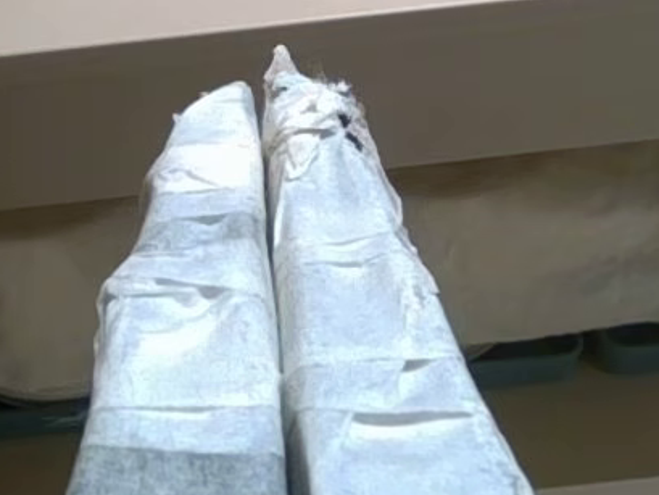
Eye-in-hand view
Depth check: which is nearer the camera, the surface at 108,65 or the surface at 601,416?
the surface at 108,65

What distance is the surface at 448,153 from the camera at (inches)?
18.8 inches

Say how far the surface at 108,65 is from the surface at 448,153. (in inches)
6.5 inches

Distance from camera to the surface at 411,60: does it exceed 30 inches?
no

Between the surface at 414,20 and the surface at 195,74, how far is it (inches)?
3.5 inches

Can you tell how far the surface at 195,74 is from the camera (inches)?
15.9 inches

Can you tell how far the surface at 292,0 is from the camera (inches)?
15.8 inches

